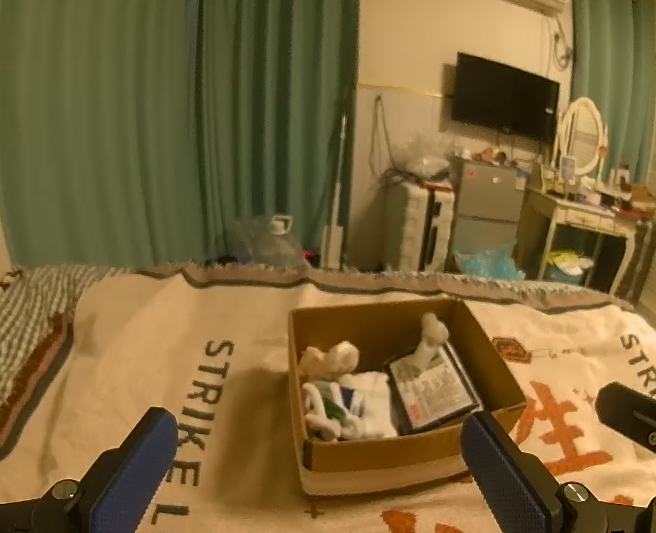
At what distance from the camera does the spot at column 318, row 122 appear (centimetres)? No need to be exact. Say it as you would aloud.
Two hundred ten centimetres
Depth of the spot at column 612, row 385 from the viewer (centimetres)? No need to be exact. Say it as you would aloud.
Twelve centimetres
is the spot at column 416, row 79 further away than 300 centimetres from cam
No
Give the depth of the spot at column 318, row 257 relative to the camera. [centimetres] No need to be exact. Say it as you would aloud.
Two hundred thirty-two centimetres
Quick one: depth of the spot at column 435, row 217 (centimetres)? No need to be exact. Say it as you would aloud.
One hundred eighty-three centimetres
